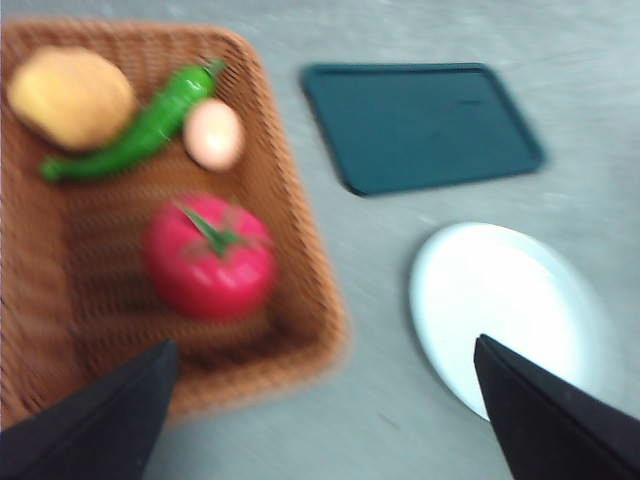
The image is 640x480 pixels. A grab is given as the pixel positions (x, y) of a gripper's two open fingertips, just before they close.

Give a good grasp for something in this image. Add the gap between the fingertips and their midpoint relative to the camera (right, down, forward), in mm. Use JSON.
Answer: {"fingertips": [[136, 248], [275, 271]], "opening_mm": 90, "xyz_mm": [-79, 13, 303]}

